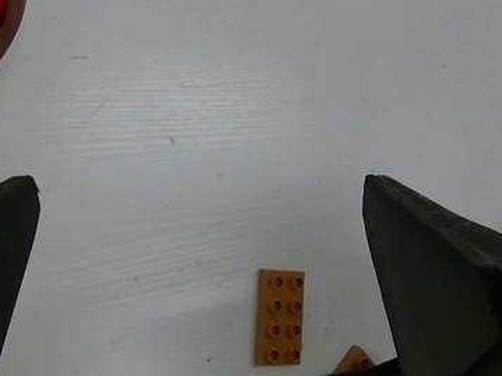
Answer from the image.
Prompt: If the gripper swept sideways toward the orange brick at (280, 287), which of its sides, right or left, would the gripper reach last, as seen from the camera?
A. right
B. left
Response: A.

Prompt: Someone who gets it wrong says the orange brick at (280, 287) is on which side of the gripper in the camera view, left or right?
A. right
B. left
Response: B.

